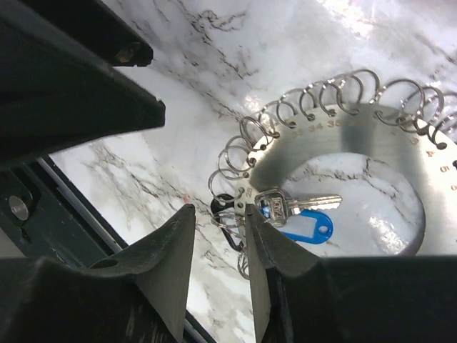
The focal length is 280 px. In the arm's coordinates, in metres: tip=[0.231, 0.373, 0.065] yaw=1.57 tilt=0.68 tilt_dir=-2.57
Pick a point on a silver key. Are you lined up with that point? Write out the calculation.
Silver key: at (276, 206)
Spot straight below the gripper: (248, 182)
Error right in the picture ≈ 0.021 m
Error up in the picture ≈ -0.011 m
Picture right, in the arm's axes = (cos(yaw), sin(yaw)) = (cos(1.57), sin(1.57)) = (0.001, 1.000)
Picture up, in the arm's axes = (-sin(yaw), cos(yaw)) = (-1.000, 0.001)
Move = error right × picture right + error up × picture up = 0.021 × (0.001, 1.000) + (-0.011) × (-1.000, 0.001) = (0.011, 0.021) m
New position = tip + move = (0.231, 0.373) + (0.011, 0.021) = (0.242, 0.394) m
Length of the move = √(0.011² + 0.021²) = 0.024 m
Lined up (within 0.02 m)? 0.024 ≥ 0.02, so no
